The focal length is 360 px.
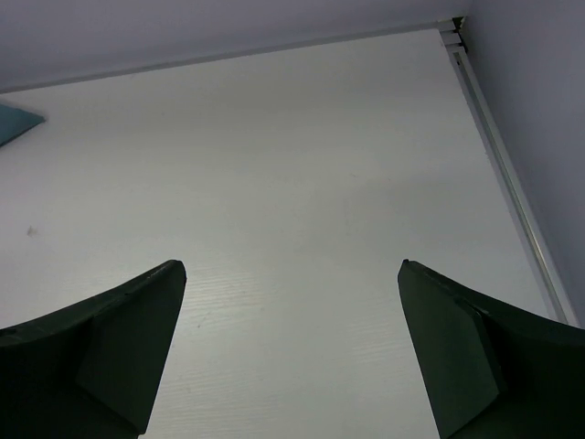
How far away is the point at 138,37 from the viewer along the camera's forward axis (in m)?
0.55

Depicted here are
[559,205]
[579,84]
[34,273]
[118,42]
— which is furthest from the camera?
[118,42]

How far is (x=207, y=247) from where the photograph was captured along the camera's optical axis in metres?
0.45

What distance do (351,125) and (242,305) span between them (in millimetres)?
284

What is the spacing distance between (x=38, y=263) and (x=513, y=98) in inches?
25.88

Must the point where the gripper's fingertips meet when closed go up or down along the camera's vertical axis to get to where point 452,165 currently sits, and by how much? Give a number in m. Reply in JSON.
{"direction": "up", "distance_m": 0.089}

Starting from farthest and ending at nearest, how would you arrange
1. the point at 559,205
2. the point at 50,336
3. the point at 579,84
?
1. the point at 559,205
2. the point at 579,84
3. the point at 50,336

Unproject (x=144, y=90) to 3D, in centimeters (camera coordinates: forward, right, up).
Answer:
(56.7, -22.9, 20.3)

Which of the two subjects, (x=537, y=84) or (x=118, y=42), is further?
(x=118, y=42)

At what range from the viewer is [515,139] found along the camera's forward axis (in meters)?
0.47

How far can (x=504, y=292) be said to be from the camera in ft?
1.30

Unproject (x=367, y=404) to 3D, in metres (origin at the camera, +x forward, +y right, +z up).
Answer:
(0.364, 0.080, -0.190)

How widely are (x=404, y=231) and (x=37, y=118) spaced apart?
22.57 inches

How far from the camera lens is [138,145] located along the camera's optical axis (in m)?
0.52

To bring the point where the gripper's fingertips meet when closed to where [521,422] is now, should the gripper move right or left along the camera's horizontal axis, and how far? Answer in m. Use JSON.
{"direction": "right", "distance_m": 0.046}

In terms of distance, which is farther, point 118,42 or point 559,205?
point 118,42

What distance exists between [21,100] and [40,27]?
0.423 ft

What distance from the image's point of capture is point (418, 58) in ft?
1.78

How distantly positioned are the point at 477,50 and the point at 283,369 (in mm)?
527

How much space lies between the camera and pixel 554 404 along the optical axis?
61 mm

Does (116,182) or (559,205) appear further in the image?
(116,182)

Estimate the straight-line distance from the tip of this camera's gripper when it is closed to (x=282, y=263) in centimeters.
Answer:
28.5

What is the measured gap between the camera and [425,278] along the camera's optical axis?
0.12 m

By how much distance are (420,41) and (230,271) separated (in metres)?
0.45

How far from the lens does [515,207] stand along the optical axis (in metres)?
0.44

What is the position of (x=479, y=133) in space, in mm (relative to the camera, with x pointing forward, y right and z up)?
(481, 256, 113)

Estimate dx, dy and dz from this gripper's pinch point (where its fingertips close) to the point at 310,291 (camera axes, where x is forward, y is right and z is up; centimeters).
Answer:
(26.6, 2.4, -6.3)
